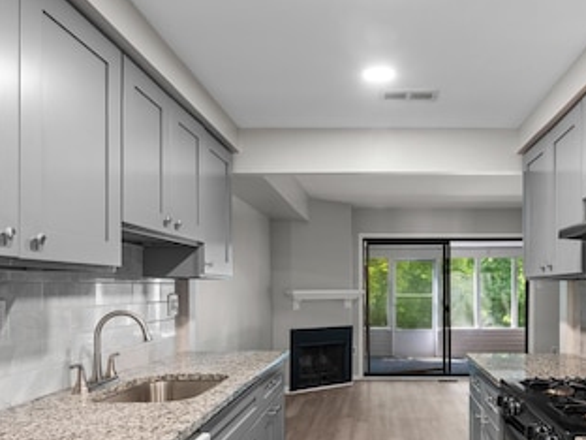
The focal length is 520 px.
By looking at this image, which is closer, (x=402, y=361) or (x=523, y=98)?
(x=523, y=98)

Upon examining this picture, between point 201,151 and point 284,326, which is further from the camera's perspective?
point 284,326

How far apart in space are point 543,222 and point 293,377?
434 cm

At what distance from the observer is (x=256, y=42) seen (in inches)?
95.8

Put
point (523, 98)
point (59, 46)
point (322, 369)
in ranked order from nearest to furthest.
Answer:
1. point (59, 46)
2. point (523, 98)
3. point (322, 369)

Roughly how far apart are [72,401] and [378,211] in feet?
19.0

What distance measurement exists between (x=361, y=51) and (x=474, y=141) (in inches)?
54.2

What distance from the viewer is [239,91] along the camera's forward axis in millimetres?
3010

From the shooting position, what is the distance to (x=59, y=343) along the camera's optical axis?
223 cm

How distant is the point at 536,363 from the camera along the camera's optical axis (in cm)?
270

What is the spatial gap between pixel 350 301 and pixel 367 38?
5.17 m

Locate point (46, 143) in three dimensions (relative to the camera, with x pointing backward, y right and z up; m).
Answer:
(-1.68, -0.69, 0.20)

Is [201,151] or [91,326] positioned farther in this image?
[201,151]

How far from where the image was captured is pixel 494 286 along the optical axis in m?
7.37

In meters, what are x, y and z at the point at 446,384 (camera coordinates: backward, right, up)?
(-6.53, 2.05, -2.19)

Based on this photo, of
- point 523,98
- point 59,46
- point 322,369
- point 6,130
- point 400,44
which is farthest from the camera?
point 322,369

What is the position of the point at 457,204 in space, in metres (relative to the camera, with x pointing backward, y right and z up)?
(-6.87, 2.23, 0.20)

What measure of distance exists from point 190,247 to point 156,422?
1.47 meters

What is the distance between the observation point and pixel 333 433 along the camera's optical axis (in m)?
4.55

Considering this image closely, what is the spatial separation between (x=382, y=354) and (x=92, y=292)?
18.6 feet

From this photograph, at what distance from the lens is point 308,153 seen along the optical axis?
3591 mm

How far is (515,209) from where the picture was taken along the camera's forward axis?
698cm

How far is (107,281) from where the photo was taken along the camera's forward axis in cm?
267
